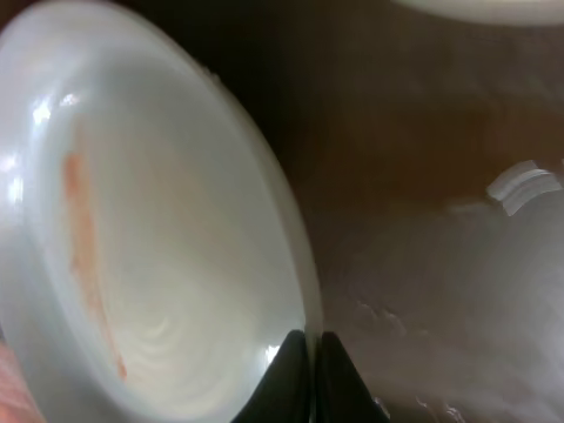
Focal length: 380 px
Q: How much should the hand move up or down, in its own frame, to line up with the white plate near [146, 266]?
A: 0.9in down
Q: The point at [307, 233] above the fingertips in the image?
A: yes
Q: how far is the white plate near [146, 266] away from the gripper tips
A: 4.1in
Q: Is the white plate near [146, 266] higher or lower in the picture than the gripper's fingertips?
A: higher
